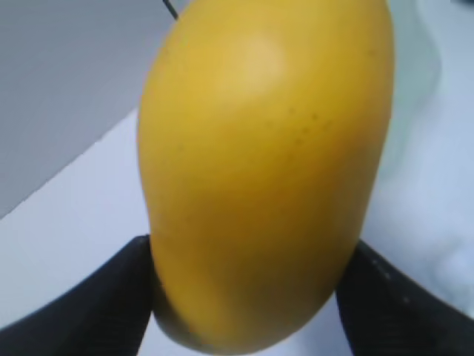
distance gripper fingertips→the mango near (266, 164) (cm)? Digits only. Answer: 6.1
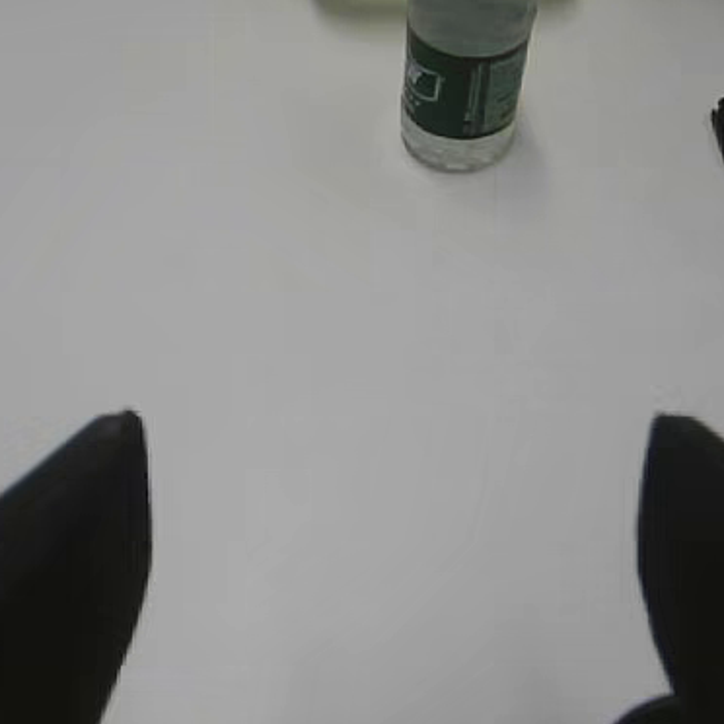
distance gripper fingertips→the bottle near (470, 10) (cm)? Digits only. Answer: 32.5
